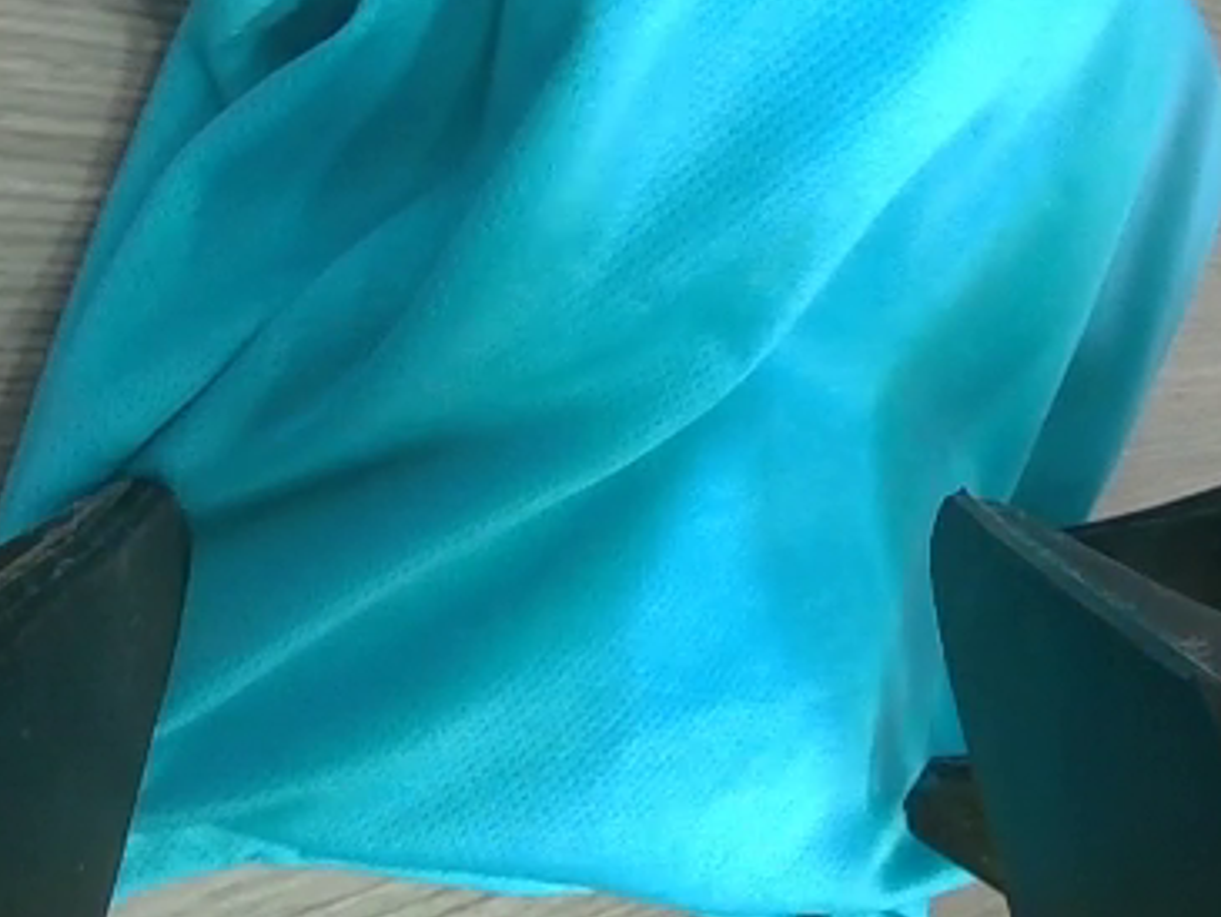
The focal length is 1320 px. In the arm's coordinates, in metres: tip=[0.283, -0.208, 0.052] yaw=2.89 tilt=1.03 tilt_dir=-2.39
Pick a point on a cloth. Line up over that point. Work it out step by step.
Cloth: at (674, 162)
Where the gripper would land: (483, 514)
Error right in the picture ≈ 0.018 m
Error up in the picture ≈ 0.043 m
Picture right, in the arm's axes = (cos(yaw), sin(yaw)) = (cos(2.89), sin(2.89)) = (-0.969, 0.249)
Picture up, in the arm's axes = (-sin(yaw), cos(yaw)) = (-0.249, -0.969)
Move = error right · picture right + error up · picture up = 0.018 · (-0.969, 0.249) + 0.043 · (-0.249, -0.969) = (-0.028, -0.037) m
Goal = tip + move = (0.283, -0.208) + (-0.028, -0.037) = (0.255, -0.245) m
Distance to move = √((-0.028)² + (-0.037)²) = 0.046 m
Lined up before moving (within 0.02 m)? 0.046 ≥ 0.02, so no
